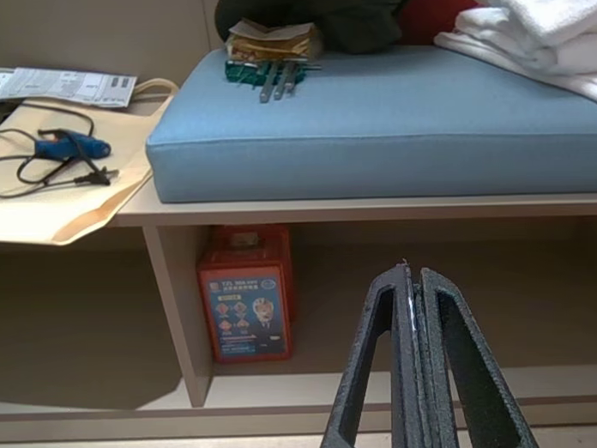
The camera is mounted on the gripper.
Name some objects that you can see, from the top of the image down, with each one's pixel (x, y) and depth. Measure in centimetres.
- blue device with cable: [64, 144]; 78.4 cm
- red box: [246, 300]; 91.1 cm

